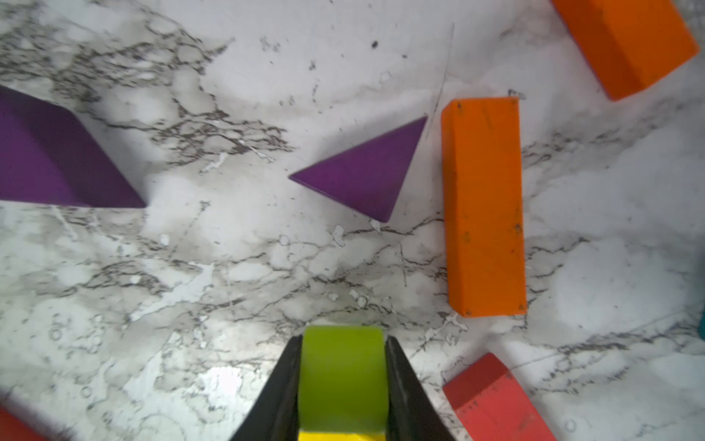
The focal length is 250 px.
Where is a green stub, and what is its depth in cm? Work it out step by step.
Location: (343, 395)
Edge pixels: (299, 379), (387, 379)
Size in the image = 387 - 299 = 88 px
Physical size ≈ 2.7 cm
Distance = focal length · physical size / size in the image = 250 · 2.7 / 88 = 7.7 cm
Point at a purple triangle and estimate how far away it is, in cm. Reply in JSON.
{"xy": [358, 178], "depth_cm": 9.3}
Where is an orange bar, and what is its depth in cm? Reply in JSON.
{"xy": [481, 123], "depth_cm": 10.7}
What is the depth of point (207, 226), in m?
0.122
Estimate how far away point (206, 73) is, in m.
0.121
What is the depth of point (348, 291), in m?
0.122
